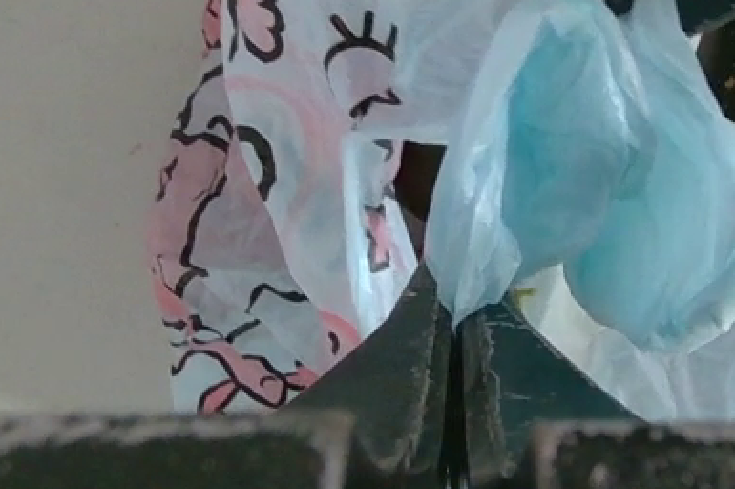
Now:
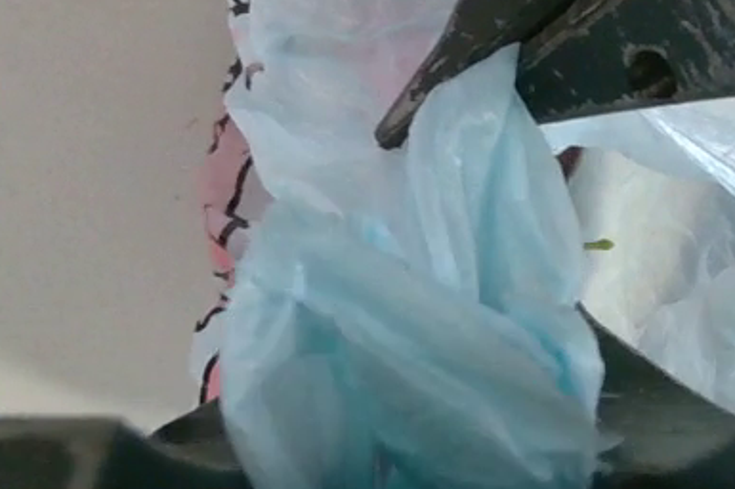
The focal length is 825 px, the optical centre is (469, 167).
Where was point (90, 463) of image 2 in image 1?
on the gripper
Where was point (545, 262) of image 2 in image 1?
moved
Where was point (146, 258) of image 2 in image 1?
[84, 289]
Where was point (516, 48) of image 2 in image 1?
moved
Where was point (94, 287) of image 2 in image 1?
[27, 319]
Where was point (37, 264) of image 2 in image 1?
out of view
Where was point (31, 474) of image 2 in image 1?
on the gripper
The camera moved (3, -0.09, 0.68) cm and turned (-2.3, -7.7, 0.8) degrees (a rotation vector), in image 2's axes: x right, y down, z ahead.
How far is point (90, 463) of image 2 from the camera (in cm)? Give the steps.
In image 1: it moves with the camera, so can't triangulate
Depth by eye ≈ 3.3 cm
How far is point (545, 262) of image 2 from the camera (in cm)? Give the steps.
In image 1: it moved, so can't triangulate
Depth by eye ≈ 11.1 cm
